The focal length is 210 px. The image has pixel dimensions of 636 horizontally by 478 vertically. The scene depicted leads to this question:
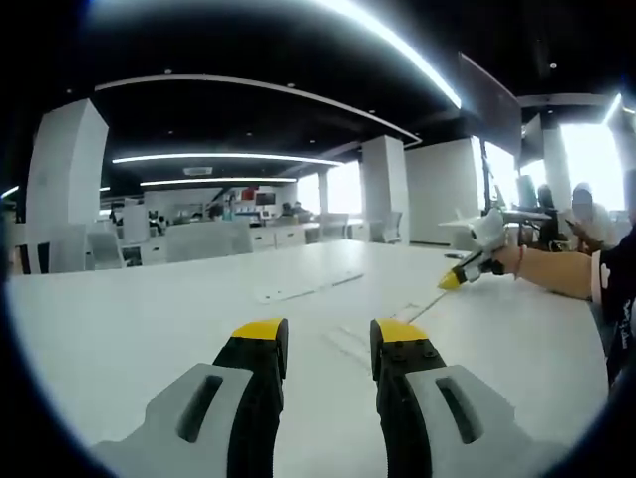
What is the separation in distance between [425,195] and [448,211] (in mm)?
688

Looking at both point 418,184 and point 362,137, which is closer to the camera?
point 362,137

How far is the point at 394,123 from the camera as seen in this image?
3409mm

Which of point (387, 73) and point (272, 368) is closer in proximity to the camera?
point (272, 368)

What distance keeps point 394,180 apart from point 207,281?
3.952 m

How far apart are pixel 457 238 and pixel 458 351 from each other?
7.291 ft

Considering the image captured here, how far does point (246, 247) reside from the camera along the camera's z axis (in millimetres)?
1053

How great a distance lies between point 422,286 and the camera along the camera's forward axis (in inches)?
16.87

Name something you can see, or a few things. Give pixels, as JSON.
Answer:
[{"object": "bench", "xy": [119, 318]}]

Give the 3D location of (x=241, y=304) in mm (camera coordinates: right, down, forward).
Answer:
(-157, 135, 402)

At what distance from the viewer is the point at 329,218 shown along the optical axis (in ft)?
9.280

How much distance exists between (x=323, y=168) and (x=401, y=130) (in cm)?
218.9

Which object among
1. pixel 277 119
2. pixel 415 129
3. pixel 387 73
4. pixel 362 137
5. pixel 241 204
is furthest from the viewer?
pixel 241 204

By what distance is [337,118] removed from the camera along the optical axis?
10.879 ft

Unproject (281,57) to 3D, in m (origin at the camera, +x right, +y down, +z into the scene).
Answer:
(-0.437, -2.042, 1.711)

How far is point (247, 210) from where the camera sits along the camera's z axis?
506.4 cm

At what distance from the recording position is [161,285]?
0.504 m

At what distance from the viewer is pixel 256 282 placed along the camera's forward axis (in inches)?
21.67
